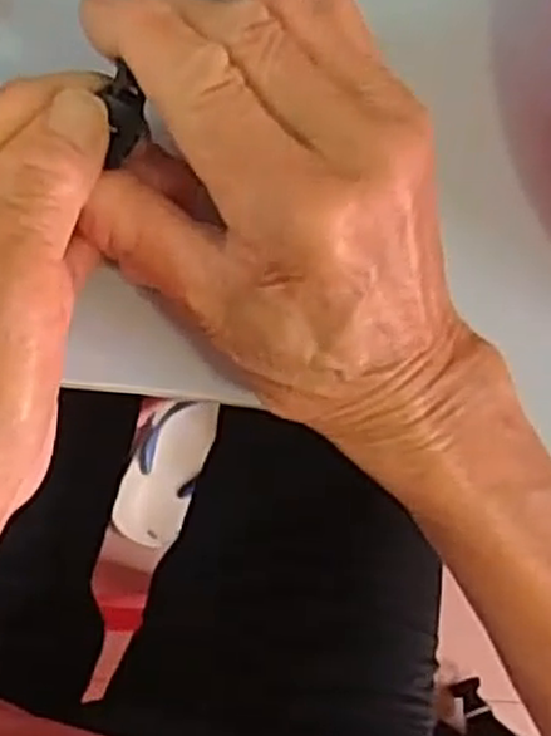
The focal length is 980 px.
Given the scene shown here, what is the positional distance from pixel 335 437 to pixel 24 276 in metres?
0.102

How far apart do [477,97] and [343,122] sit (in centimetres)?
10.8

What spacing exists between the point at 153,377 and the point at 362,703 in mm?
237

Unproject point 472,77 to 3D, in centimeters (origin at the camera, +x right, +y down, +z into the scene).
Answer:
(6.1, -9.0, 32.8)

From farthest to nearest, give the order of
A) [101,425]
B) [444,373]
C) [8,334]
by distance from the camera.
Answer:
1. [101,425]
2. [444,373]
3. [8,334]

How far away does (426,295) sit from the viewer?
10.44 inches

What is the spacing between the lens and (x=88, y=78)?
0.814 ft

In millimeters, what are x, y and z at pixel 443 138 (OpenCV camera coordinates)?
(52, -71, 325)

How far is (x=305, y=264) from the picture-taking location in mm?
232

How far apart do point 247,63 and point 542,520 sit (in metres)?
0.146

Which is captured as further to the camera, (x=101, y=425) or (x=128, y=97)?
(x=101, y=425)

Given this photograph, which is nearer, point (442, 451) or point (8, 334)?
point (8, 334)

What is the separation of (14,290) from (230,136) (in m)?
0.060

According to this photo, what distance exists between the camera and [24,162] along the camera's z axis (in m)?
0.232

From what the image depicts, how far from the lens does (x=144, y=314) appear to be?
0.961 ft

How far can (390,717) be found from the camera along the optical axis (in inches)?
17.57

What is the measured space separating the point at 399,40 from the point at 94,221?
129mm

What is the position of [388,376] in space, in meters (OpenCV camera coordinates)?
(0.029, 0.003, 0.263)

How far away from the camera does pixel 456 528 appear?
27.8 cm

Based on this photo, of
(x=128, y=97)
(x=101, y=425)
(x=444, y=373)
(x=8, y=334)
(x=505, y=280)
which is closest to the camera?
(x=8, y=334)

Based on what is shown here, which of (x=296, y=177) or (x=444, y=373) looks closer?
(x=296, y=177)

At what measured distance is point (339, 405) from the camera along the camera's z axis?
0.265m

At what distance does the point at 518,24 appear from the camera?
0.332 m
